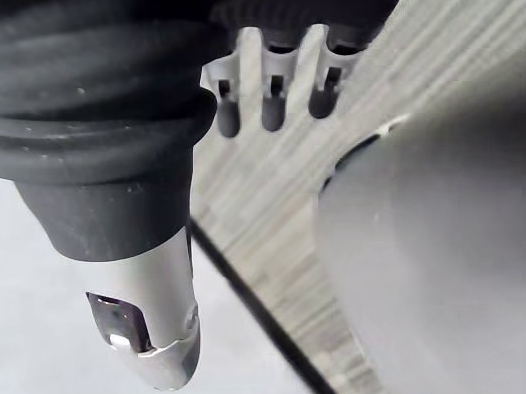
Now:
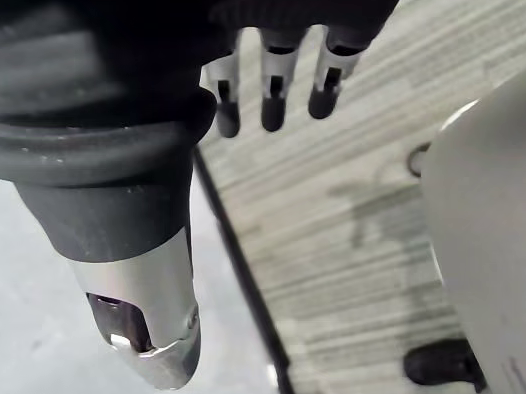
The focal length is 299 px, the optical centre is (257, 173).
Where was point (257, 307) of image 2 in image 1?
[289, 350]
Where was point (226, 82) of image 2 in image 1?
on the gripper
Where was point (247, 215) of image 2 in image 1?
[253, 267]
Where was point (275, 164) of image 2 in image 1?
[259, 215]
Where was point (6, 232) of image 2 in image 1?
[43, 359]
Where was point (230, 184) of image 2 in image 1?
[230, 243]
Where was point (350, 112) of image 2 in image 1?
[301, 152]
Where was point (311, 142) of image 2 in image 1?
[280, 187]
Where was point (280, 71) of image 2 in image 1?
on the gripper
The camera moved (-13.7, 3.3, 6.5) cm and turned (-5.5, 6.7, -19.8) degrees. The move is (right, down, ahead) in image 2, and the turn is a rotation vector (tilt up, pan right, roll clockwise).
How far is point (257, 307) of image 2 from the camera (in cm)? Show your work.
Match in image 1: (289, 350)
Lens distortion: small
With the camera's turn undone = (289, 350) rotated by (5.5, -6.7, 19.8) degrees = (200, 309)
Shift in x = 200 - 257 = -57 px
Pixels from centre = 200 - 257 = -57 px
Depth = (focal length * move right - pixels from centre * move ahead) / shift = (299 * (-13.7) - (-57) * 6.5) / (-57) = (-4096.3 - (-370.5)) / (-57) = -3725.8 / (-57) = 65.4 cm
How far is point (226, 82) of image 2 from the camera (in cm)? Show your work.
Match in image 1: it moves with the camera, so can't triangulate
Estimated depth: about 14.9 cm
